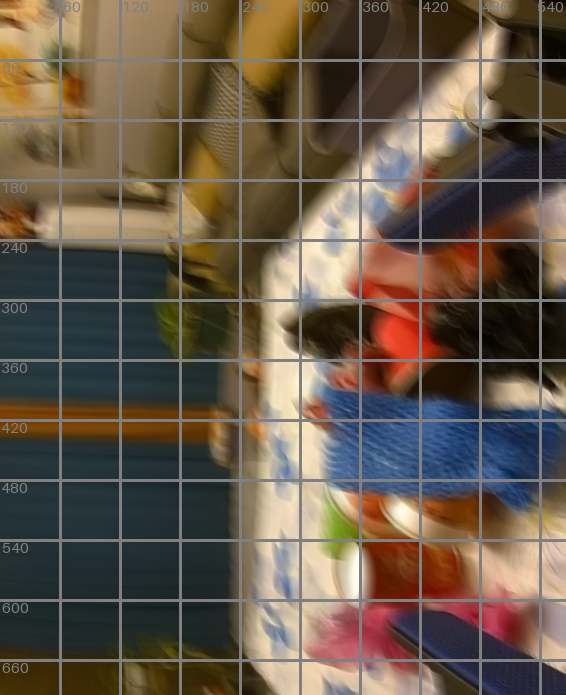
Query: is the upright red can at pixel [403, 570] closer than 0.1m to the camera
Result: nope
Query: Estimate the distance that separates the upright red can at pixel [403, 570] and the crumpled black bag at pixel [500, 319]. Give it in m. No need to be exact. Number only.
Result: 0.2
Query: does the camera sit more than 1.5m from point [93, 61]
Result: yep
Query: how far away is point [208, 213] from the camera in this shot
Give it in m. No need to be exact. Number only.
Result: 2.8
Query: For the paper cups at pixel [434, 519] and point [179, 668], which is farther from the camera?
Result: point [179, 668]
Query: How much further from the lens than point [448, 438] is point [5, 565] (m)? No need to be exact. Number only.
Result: 2.4
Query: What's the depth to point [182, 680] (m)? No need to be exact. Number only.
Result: 1.9
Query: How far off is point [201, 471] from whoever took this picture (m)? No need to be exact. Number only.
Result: 3.4
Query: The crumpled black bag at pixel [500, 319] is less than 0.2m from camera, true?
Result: nope
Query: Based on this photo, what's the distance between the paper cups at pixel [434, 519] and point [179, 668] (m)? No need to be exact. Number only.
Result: 2.4
